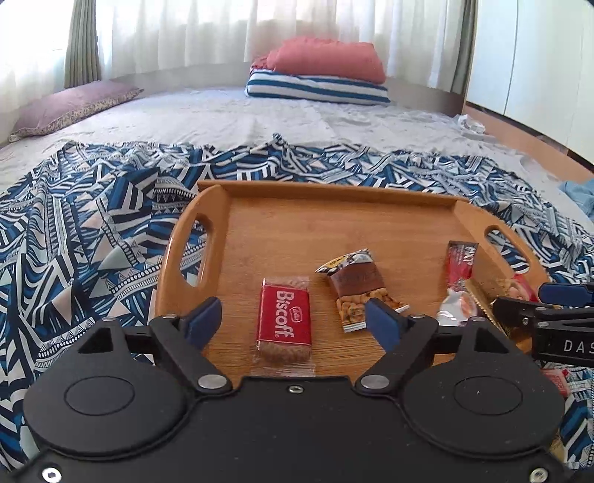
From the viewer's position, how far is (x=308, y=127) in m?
0.651

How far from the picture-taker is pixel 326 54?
1036 mm

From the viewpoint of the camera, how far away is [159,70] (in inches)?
47.69

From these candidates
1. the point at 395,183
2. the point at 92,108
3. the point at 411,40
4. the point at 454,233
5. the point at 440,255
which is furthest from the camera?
the point at 411,40

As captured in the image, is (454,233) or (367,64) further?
(367,64)

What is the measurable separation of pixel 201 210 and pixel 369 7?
1.591 meters

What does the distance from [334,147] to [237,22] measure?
120.4cm

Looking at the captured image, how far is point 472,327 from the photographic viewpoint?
80mm

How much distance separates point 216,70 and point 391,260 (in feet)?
4.802

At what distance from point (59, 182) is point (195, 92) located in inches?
40.41

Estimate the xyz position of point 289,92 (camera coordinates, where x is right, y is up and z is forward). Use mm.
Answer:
(-25, 581, 1038)

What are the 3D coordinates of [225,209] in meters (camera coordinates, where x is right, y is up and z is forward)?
(-0.073, 0.025, 0.284)

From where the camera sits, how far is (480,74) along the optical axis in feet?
3.529

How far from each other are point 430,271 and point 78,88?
5.100 feet

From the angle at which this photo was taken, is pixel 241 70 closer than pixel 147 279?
No

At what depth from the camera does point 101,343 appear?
0.246ft

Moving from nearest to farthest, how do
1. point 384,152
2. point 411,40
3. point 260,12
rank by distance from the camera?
point 384,152 < point 260,12 < point 411,40

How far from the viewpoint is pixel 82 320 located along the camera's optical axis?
0.157 meters

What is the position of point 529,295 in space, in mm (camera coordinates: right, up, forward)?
(197, -52, 167)

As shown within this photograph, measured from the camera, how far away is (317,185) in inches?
12.76

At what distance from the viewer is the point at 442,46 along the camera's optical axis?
1.215m

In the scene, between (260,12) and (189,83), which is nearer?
(260,12)

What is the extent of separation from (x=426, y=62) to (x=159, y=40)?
1.542m
